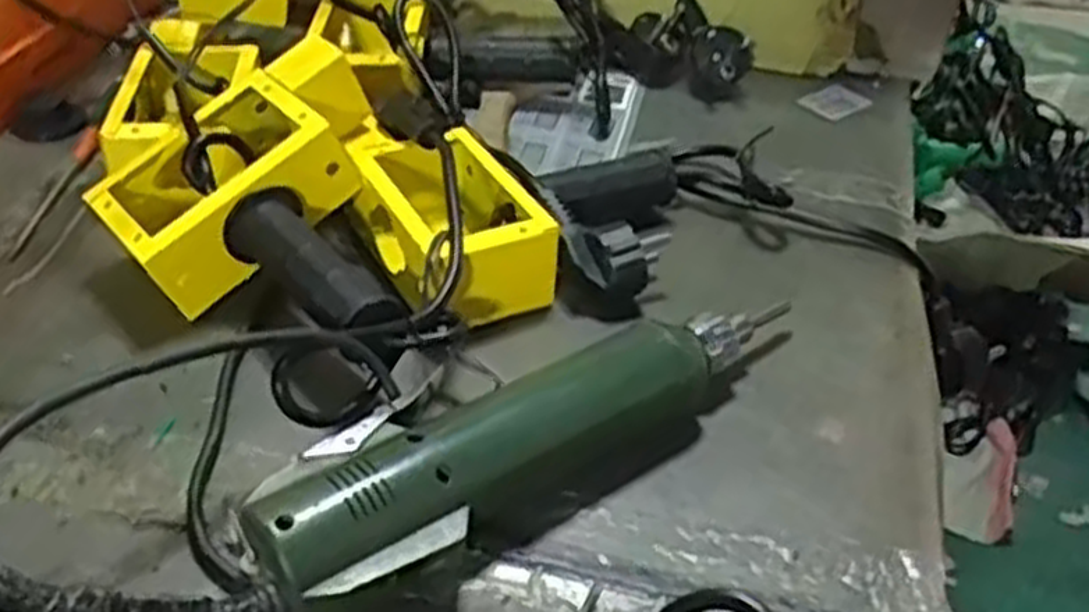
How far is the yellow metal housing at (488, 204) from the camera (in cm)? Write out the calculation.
Edge pixels: (368, 118), (549, 306)
Real size ~ 12.2 cm
Size in pixels = sqrt((549 - 368)**2 + (306 - 118)**2) = 261 px
Focal length ~ 1060 px
Distance from the camera = focal length * real size / size in pixels = 1060 * 12.2 / 261 = 49.5 cm
